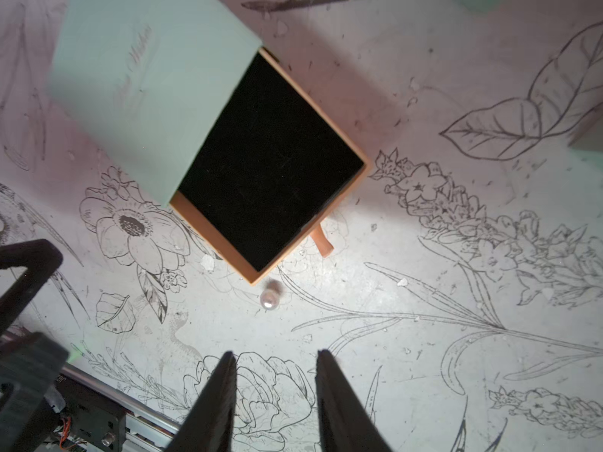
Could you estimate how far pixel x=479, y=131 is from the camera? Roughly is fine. 131 mm
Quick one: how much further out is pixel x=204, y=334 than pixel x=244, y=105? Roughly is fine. 82 mm
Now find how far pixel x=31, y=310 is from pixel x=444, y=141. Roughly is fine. 394 mm
